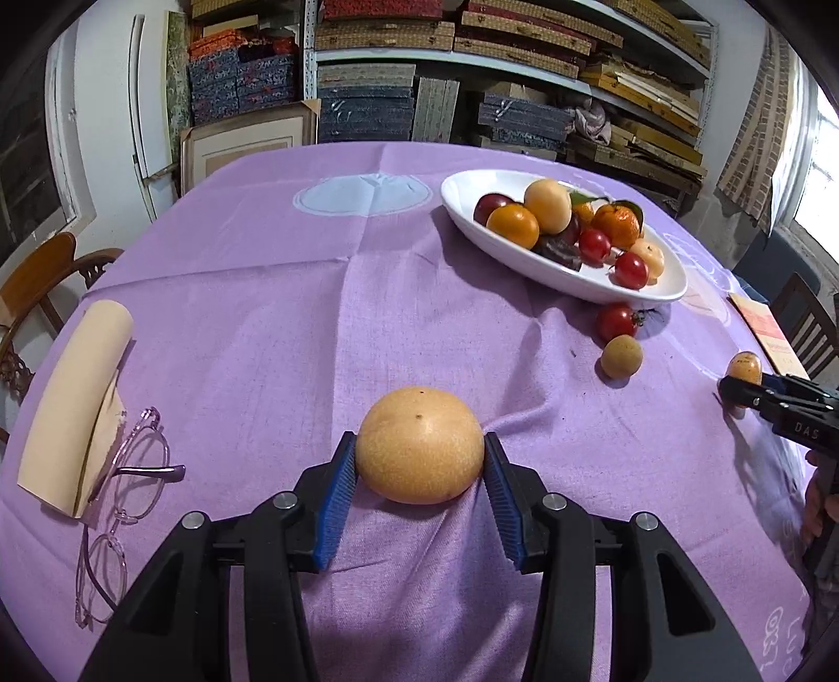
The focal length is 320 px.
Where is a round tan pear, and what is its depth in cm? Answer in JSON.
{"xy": [420, 439], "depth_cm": 10.0}
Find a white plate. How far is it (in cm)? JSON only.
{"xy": [461, 190], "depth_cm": 29.3}
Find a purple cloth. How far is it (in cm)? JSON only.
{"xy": [275, 318], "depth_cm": 19.3}
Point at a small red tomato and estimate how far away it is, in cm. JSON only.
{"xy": [630, 270], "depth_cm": 21.8}
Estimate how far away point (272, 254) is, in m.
0.245
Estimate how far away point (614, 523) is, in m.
0.068
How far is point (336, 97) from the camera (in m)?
0.956
